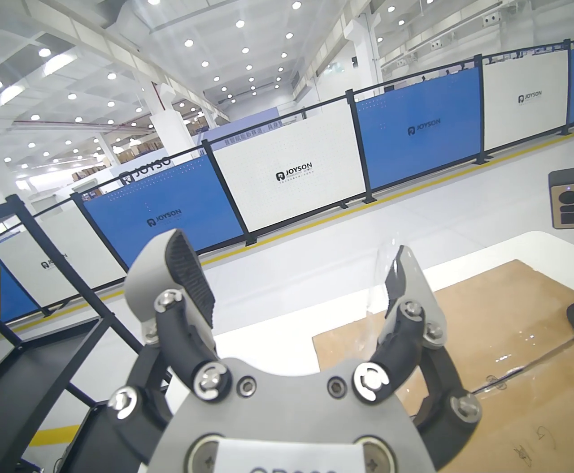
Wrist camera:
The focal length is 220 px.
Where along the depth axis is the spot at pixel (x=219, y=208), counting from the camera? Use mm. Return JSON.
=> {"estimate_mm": 2311}
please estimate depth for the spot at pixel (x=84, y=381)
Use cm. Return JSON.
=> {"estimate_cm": 129.0}
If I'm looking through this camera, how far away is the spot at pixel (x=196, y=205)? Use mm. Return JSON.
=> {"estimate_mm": 2262}
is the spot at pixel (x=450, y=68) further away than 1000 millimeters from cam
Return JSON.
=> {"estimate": true}
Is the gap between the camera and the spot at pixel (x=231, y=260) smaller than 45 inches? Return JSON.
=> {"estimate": false}
